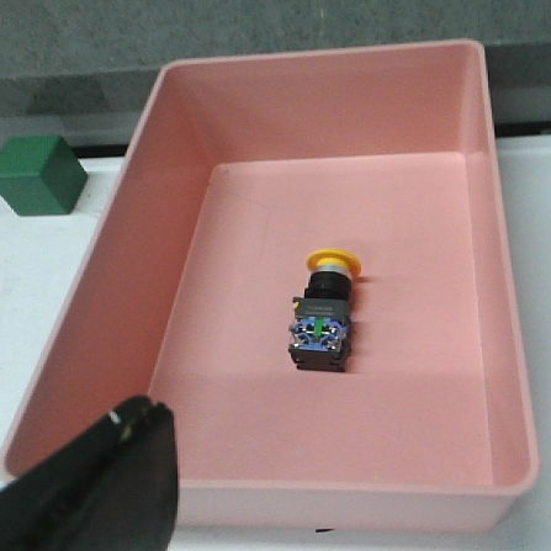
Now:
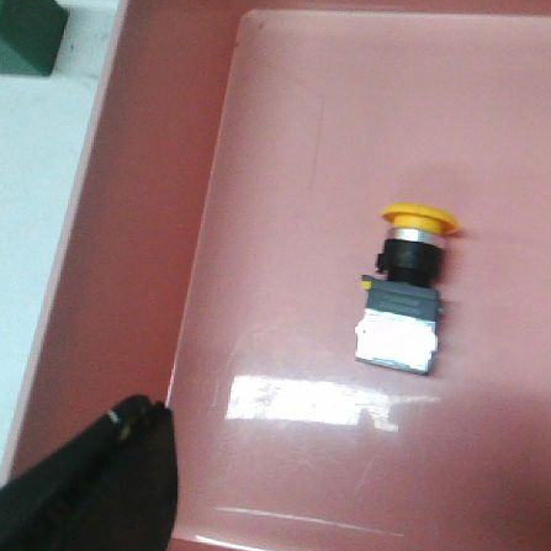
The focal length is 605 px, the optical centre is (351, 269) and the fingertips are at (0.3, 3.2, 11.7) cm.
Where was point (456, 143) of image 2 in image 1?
[361, 227]
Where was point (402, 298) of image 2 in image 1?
[322, 306]
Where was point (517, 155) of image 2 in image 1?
[402, 230]
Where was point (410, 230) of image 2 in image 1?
[327, 266]
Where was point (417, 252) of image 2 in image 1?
[332, 278]
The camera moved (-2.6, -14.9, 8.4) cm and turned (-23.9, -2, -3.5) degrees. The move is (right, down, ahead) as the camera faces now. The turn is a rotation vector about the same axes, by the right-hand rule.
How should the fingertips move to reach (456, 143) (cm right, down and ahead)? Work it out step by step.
Match in image 1: (361, 227)
Lens distortion: small
Corrected for the turn = (361, 227) rotated by (23.9, 2, 3.5) degrees = (396, -50)
Parallax in y = -50 − 143 = -193 px
Pixels from centre = -50 − 269 = -319 px
Depth = (focal length × move down − pixels from centre × move ahead) ÷ parallax = (605 × (-14.9) − (-319) × 8.4) ÷ (-193) = (-9014.5 − (-2679.6)) ÷ (-193) = -6334.9 ÷ (-193) = 32.8 cm
Right of the camera = (x − centre x) × depth ÷ focal length = (456 − 351) × 32.8 ÷ 605 = 5.7 cm
Down from the camera = (y − centre y) × depth ÷ focal length = (143 − 269) × 32.8 ÷ 605 = -6.8 cm
From the fingertips = (right, down, depth) − fingertips = (5.7, -6.8, 32.8) − (0.3, 3.2, 11.7) = (5.4, -10.0, 21.1) cm
Is that point where the fingertips would close? no
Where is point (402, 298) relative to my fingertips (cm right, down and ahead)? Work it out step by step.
Match in image 1: (322, 306)
Lens distortion: small
Corrected for the turn = (322, 306) rotated by (23.9, 2, 3.5) degrees = (348, 43)
Parallax in y = 43 − 298 = -255 px
Pixels from centre = 43 − 269 = -226 px
Depth = (focal length × move down − pixels from centre × move ahead) ÷ parallax = (605 × (-14.9) − (-226) × 8.4) ÷ (-255) = (-9014.5 − (-1898.4)) ÷ (-255) = -7116.1 ÷ (-255) = 27.9 cm
Right of the camera = (x − centre x) × depth ÷ focal length = (402 − 351) × 27.9 ÷ 605 = 2.4 cm
Down from the camera = (y − centre y) × depth ÷ focal length = (298 − 269) × 27.9 ÷ 605 = 1.3 cm
From the fingertips = (right, down, depth) − fingertips = (2.4, 1.3, 27.9) − (0.3, 3.2, 11.7) = (2.1, -1.9, 16.2) cm
Is that point where the fingertips would close? no
